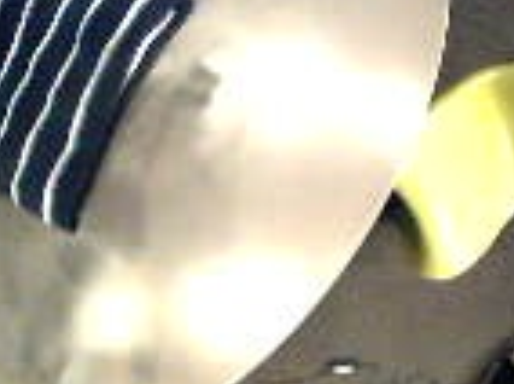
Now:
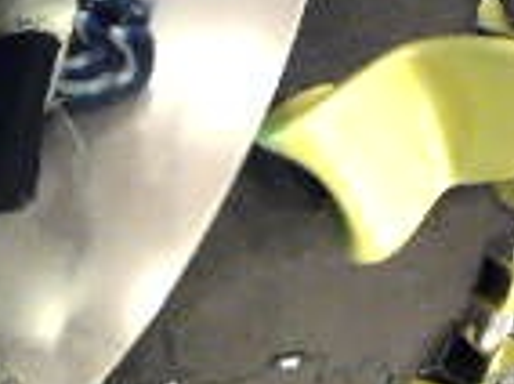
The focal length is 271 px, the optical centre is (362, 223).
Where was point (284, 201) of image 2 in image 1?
hidden
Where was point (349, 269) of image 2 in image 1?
[412, 284]
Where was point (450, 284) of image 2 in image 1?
[506, 305]
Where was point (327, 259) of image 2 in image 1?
[392, 271]
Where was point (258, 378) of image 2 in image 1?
[311, 382]
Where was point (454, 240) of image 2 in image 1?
[513, 261]
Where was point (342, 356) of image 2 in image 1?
[393, 369]
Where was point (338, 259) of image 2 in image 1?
[403, 272]
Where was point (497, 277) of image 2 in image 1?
out of view
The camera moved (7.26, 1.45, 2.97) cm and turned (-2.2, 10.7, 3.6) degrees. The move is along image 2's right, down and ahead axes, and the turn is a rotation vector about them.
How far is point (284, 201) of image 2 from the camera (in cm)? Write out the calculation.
In image 1: hidden, so can't triangulate
Estimated depth ≈ 105.5 cm
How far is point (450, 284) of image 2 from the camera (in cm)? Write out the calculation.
In image 1: (506, 305)
Lens distortion: too large to triangulate
Estimated depth ≈ 216.2 cm
